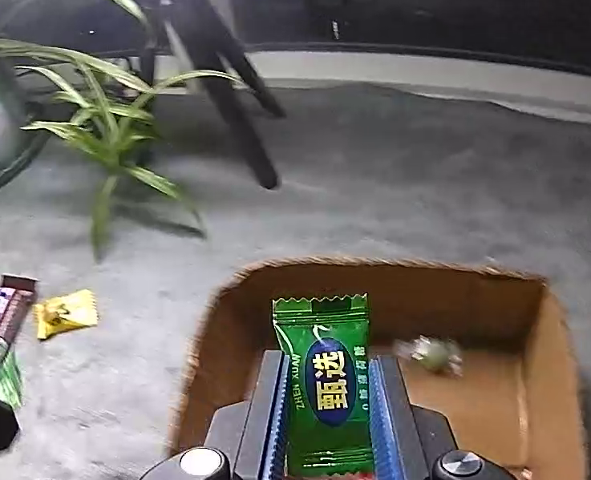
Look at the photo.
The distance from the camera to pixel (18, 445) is 26 cm.
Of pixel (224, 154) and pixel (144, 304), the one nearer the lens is pixel (144, 304).
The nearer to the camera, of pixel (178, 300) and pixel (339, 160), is pixel (178, 300).
